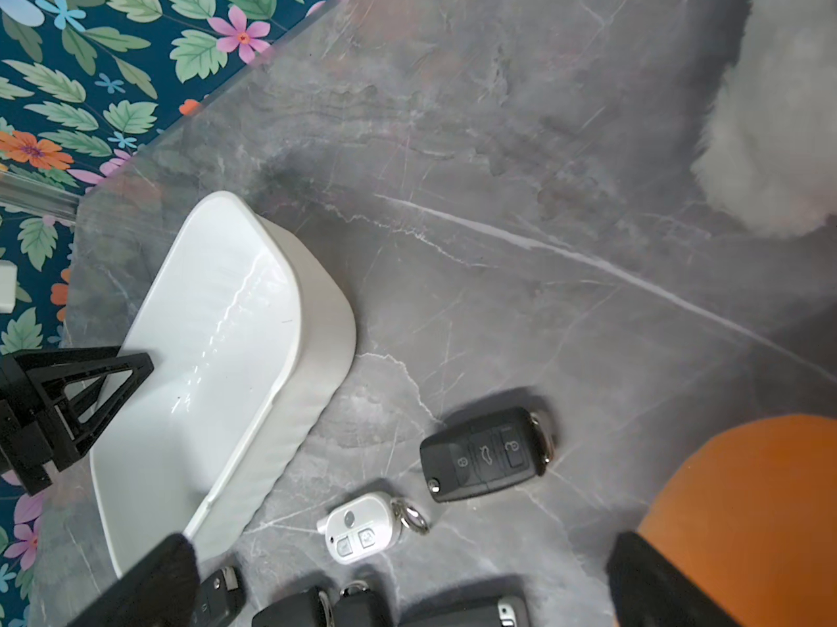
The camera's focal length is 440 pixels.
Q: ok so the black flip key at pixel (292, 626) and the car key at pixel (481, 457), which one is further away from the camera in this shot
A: I think the black flip key.
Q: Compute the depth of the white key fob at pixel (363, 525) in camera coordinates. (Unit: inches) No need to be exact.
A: Roughly 10in from the viewpoint.
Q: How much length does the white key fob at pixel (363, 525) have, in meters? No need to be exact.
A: I make the white key fob at pixel (363, 525) about 0.05m.
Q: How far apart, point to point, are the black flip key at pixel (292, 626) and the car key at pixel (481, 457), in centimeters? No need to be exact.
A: 16cm
